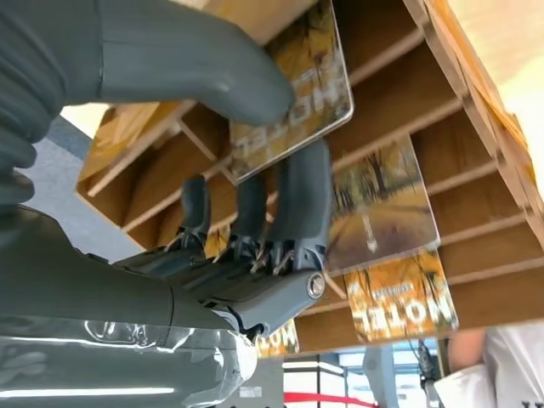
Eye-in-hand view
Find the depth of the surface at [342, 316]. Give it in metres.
0.268
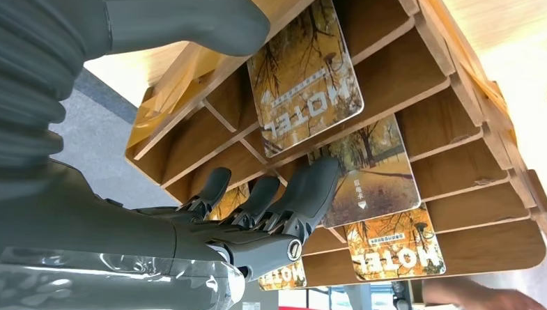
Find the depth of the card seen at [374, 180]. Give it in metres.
0.151
